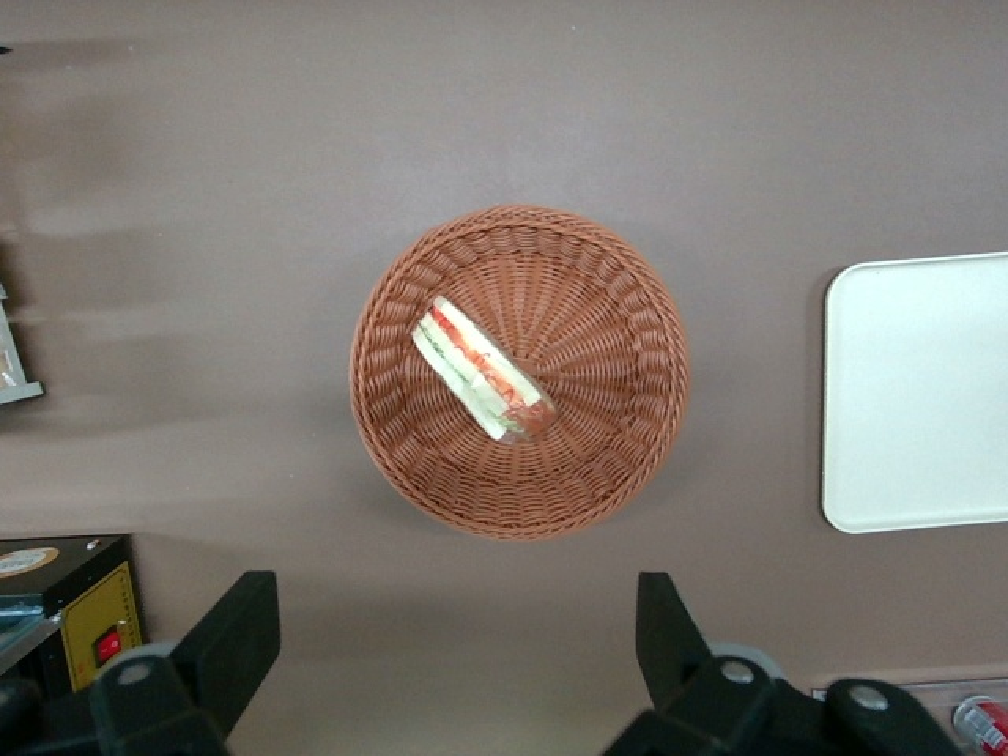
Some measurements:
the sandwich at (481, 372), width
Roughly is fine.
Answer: Looks like 0.05 m.
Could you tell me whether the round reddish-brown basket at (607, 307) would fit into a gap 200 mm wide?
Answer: no
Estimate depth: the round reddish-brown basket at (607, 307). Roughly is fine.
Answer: Close to 0.56 m.
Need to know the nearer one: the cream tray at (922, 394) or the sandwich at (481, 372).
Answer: The sandwich sits closer.
